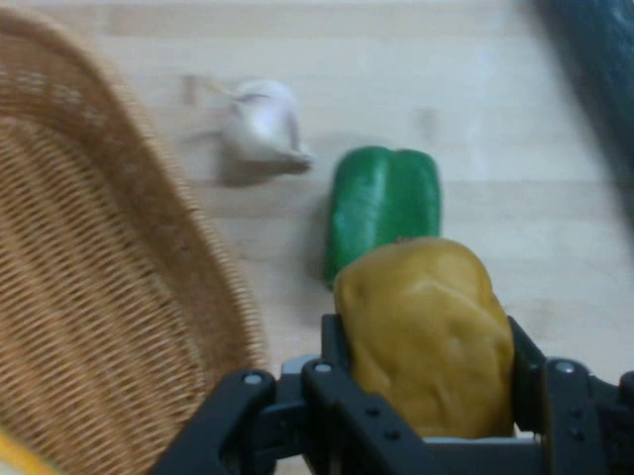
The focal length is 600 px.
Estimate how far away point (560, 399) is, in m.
0.113
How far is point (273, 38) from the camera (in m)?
0.388
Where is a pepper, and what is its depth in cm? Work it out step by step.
Pixel: (381, 203)
Edges: (329, 215), (441, 224)
Apparent size = √((441 - 329)² + (224 - 215)²) = 112 px
True size ≈ 5.9 cm
Distance from the camera = focal length · true size / apparent size = 600 · 5.9 / 112 = 31.6 cm
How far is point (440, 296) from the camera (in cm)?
15.4
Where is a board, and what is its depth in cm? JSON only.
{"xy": [475, 99], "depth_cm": 37.7}
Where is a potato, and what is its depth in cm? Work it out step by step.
Pixel: (426, 337)
Edges: (347, 337), (512, 337)
Apparent size = 512 - 347 = 165 px
True size ≈ 4.2 cm
Distance from the camera = focal length · true size / apparent size = 600 · 4.2 / 165 = 15.3 cm
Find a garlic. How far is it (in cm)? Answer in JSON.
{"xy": [260, 123], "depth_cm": 33.4}
